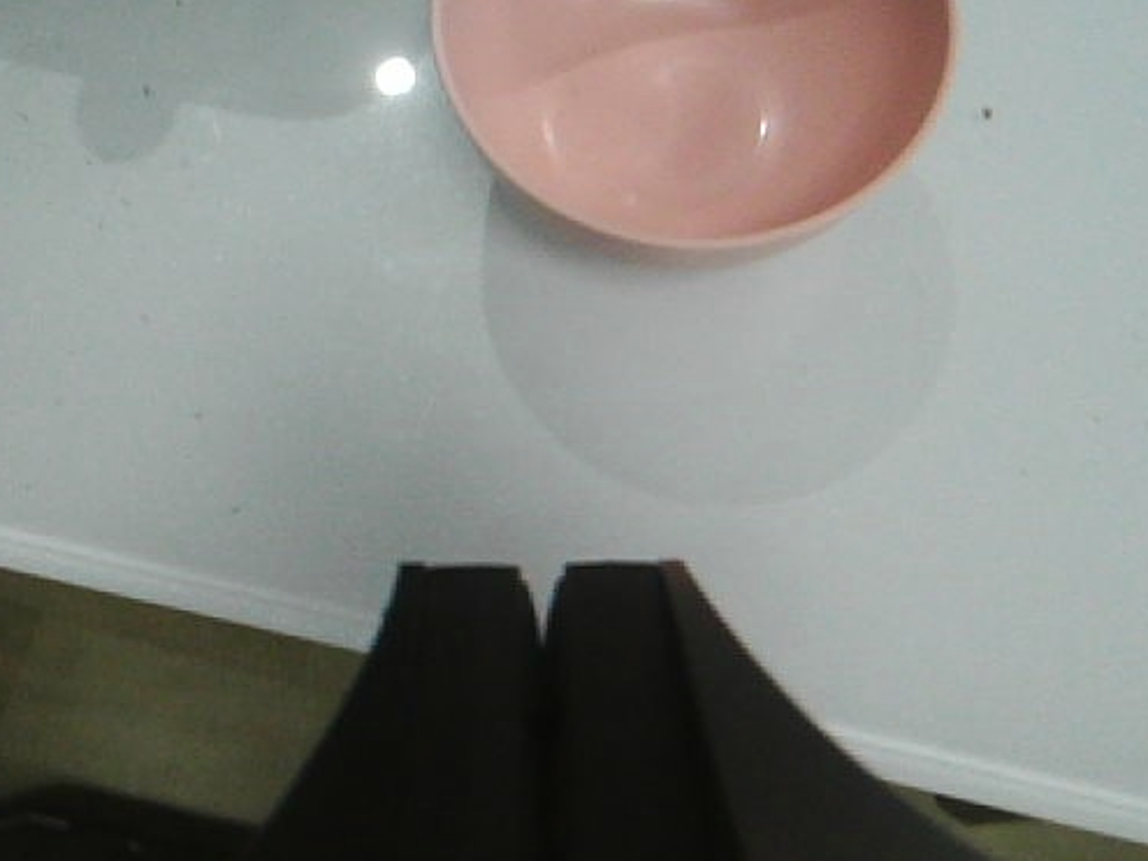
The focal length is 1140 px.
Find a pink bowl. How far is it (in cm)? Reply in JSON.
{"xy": [692, 19], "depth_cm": 33.6}
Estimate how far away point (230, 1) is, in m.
0.368
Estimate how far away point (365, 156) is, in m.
0.349
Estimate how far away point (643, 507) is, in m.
0.310
